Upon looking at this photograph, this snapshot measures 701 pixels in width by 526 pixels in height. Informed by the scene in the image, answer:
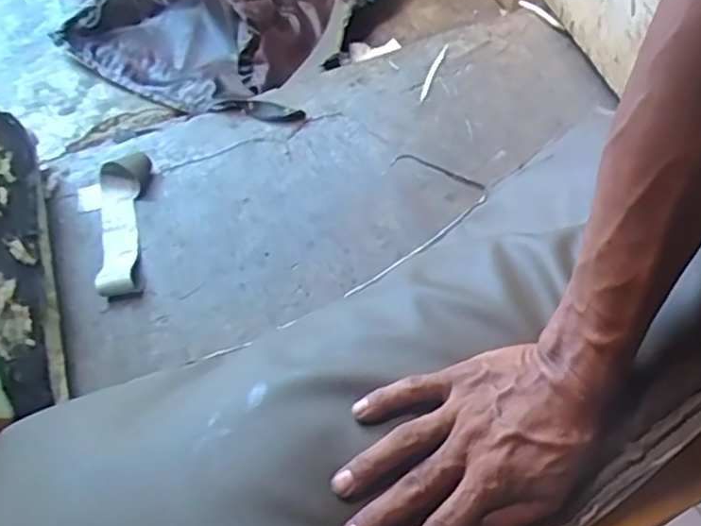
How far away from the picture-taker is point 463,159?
3.571 ft

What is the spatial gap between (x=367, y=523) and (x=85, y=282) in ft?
2.61

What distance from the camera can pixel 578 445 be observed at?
1.236 ft

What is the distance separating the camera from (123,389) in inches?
23.78

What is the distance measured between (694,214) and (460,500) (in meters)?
0.21

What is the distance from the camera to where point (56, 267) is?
1.09 meters

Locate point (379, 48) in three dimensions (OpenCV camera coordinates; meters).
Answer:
(0.065, -0.451, 1.426)

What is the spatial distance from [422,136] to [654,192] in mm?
798

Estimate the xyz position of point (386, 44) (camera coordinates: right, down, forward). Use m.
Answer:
(0.080, -0.456, 1.416)

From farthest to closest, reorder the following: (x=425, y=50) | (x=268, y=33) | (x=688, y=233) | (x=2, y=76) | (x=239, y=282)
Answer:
(x=2, y=76), (x=268, y=33), (x=425, y=50), (x=239, y=282), (x=688, y=233)

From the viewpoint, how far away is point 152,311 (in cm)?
102.3

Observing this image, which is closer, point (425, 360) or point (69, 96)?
point (425, 360)

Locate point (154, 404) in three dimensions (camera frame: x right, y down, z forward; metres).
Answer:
(-0.146, 0.107, 0.517)

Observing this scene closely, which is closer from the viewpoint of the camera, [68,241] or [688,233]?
[688,233]

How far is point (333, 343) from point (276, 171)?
708mm

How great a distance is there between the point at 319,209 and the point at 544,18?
56.7 centimetres

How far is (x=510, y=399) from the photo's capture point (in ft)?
1.30

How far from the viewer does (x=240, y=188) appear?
3.721ft

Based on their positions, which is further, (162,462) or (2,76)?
(2,76)

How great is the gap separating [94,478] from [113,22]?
1.31 m

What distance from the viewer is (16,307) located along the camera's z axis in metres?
0.95

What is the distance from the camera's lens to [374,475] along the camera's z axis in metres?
0.40

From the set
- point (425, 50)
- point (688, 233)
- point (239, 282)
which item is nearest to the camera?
point (688, 233)
